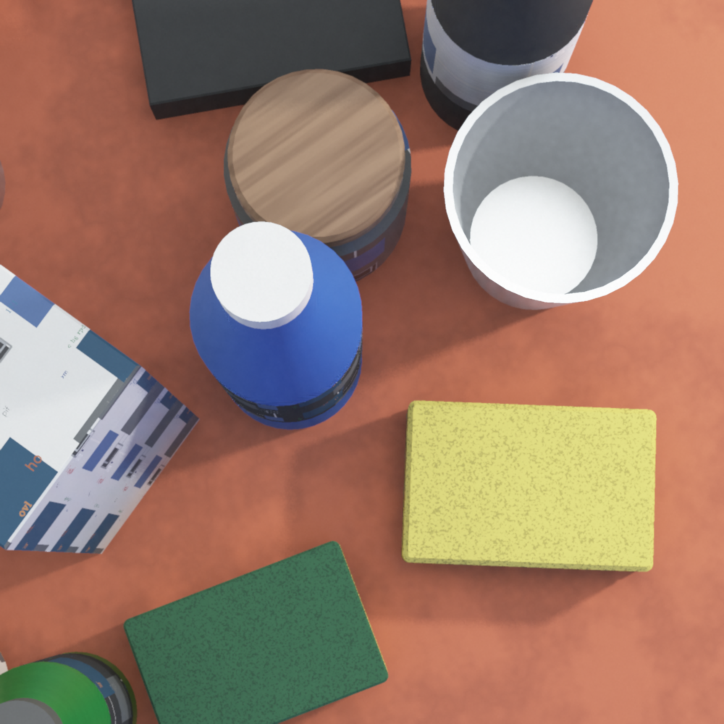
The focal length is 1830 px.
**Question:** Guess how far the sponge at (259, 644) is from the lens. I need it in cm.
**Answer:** 72.4cm

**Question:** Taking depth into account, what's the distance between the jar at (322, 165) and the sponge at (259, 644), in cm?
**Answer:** 19.3cm

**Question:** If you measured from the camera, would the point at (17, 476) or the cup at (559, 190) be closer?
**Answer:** the point at (17, 476)

